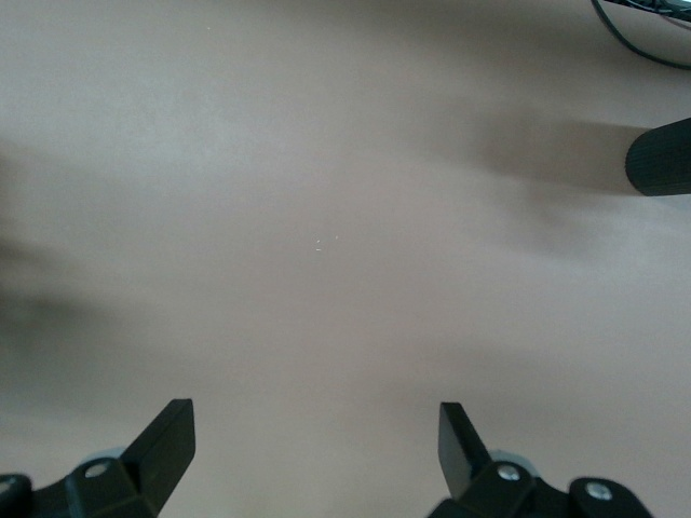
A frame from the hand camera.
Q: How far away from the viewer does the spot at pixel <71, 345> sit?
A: 614 millimeters
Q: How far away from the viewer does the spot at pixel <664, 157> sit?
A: 509 millimeters
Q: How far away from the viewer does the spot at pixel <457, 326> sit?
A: 616 millimeters
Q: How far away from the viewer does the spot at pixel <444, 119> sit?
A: 587 millimeters
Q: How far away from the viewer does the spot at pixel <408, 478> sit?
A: 639 millimeters
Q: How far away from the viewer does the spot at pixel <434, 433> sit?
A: 632 millimeters
